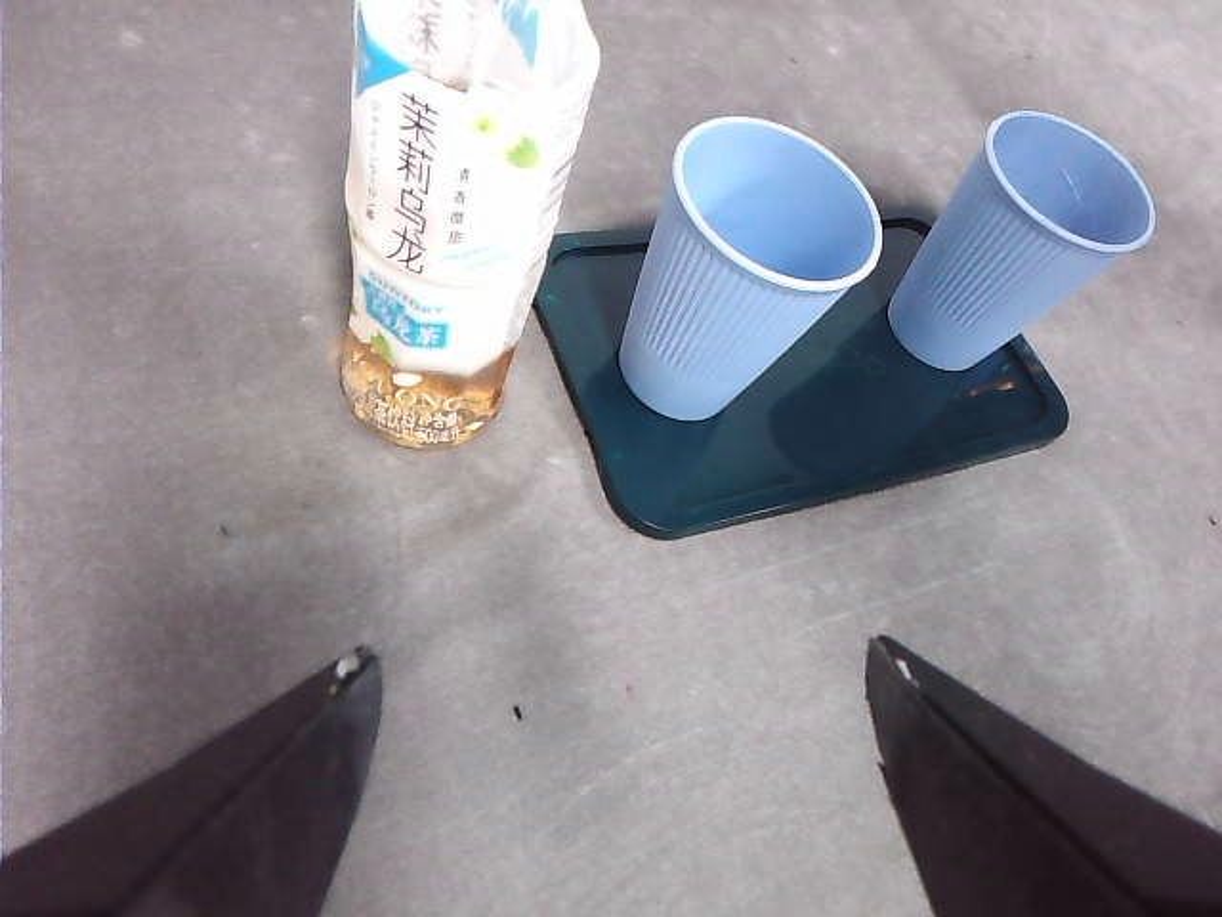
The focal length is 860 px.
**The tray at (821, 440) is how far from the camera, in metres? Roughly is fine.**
Its depth is about 0.41 metres.

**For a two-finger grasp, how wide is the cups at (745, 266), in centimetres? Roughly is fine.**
7 centimetres

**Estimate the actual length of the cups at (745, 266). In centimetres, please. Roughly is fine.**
I'd put the cups at (745, 266) at 12 centimetres.

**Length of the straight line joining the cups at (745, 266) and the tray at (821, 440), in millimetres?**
~135 millimetres

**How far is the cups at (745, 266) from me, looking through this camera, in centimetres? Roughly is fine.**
That's 29 centimetres.

